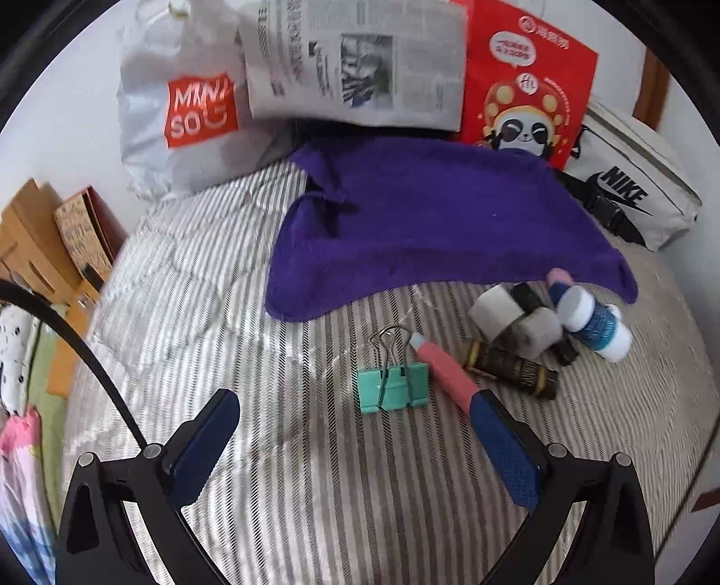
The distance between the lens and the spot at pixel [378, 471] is 14 centimeters.
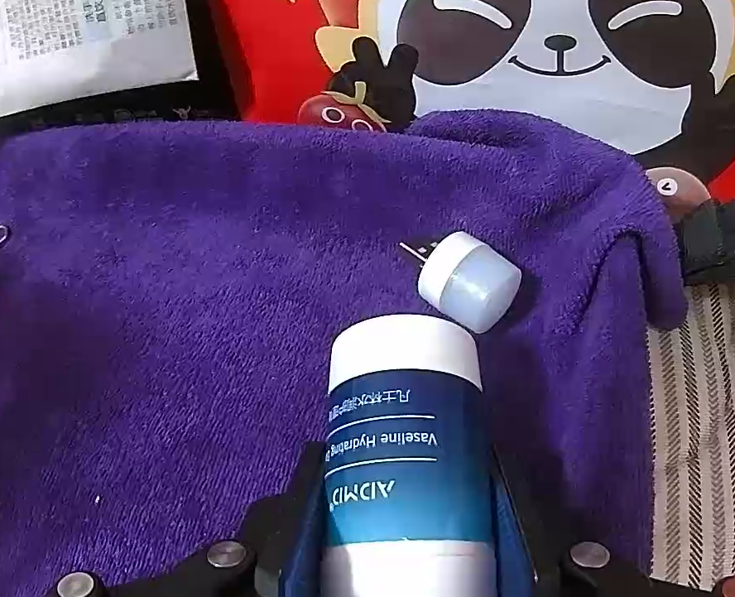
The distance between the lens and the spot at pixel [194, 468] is 13 centimeters.
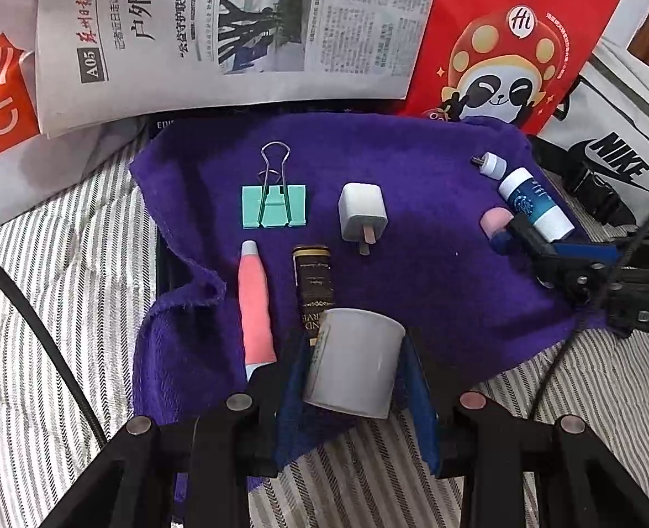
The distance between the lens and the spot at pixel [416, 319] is 20 centimeters.
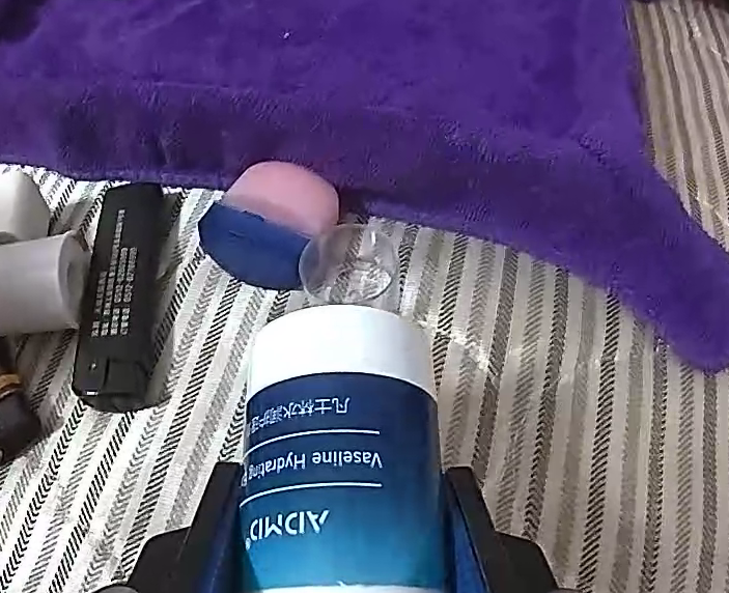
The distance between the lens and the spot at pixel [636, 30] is 27 centimeters.
